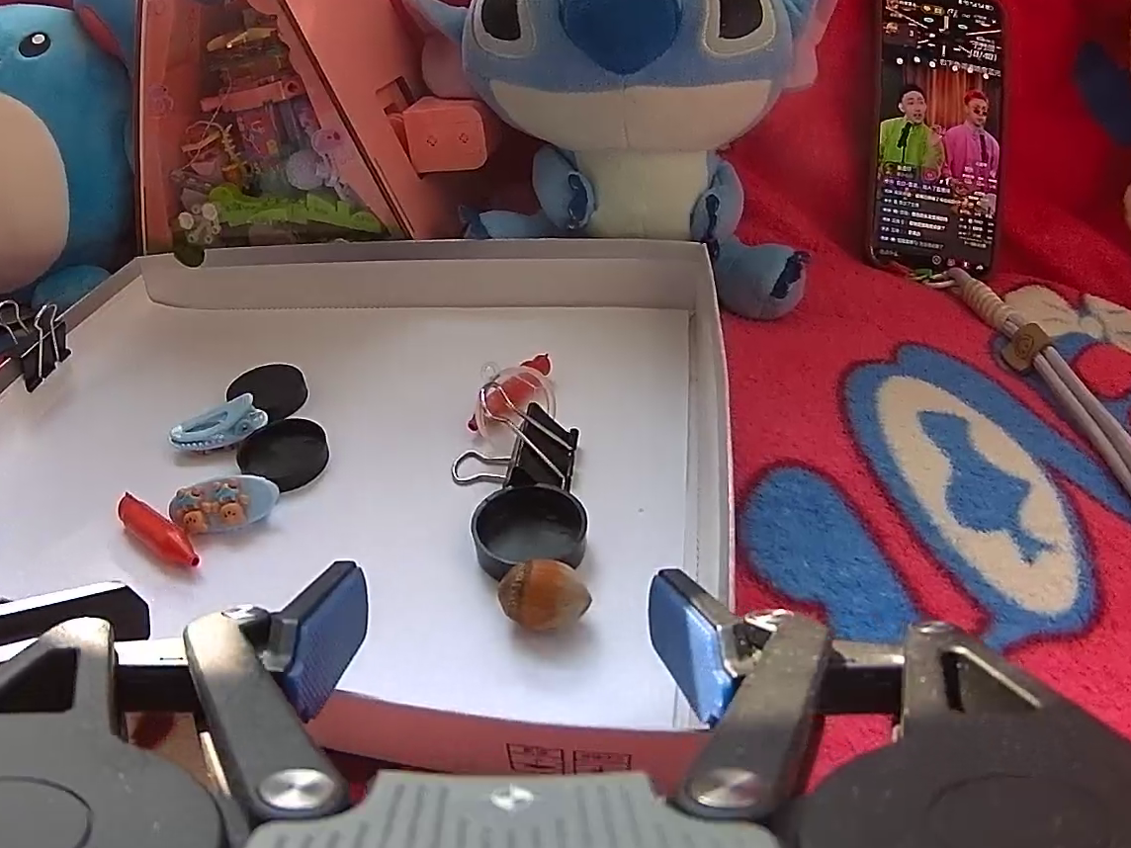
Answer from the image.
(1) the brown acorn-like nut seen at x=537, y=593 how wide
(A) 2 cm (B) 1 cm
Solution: A
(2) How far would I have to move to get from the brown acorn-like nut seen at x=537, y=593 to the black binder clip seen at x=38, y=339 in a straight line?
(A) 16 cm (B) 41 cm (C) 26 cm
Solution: C
